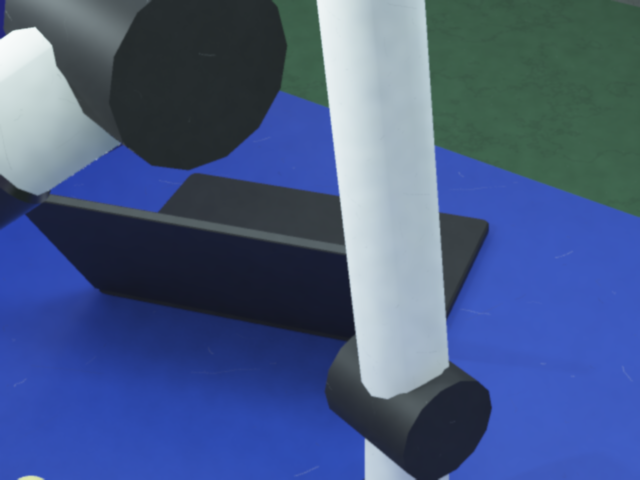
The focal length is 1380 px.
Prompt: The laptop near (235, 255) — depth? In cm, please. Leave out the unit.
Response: 109.5

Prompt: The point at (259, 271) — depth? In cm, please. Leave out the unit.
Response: 111.5

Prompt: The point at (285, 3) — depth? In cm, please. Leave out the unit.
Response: 390.7

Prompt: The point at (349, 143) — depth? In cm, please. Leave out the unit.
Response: 78.7

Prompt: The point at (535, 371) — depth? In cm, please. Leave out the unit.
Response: 117.8

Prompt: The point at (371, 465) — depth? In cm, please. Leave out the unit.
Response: 94.5

